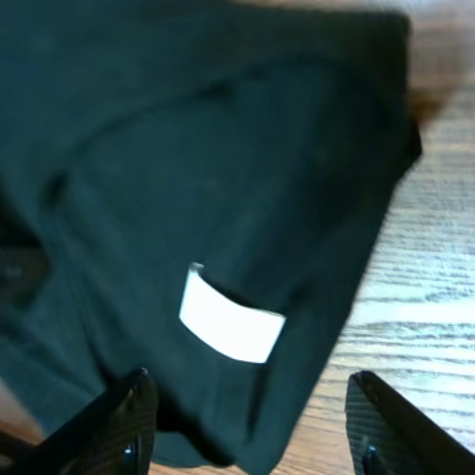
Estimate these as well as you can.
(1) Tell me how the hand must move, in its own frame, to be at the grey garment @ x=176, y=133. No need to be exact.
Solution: The gripper should go 3 centimeters to the left, 4 centimeters up and 10 centimeters forward.
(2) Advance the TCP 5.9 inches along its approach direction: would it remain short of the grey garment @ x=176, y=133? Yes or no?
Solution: No.
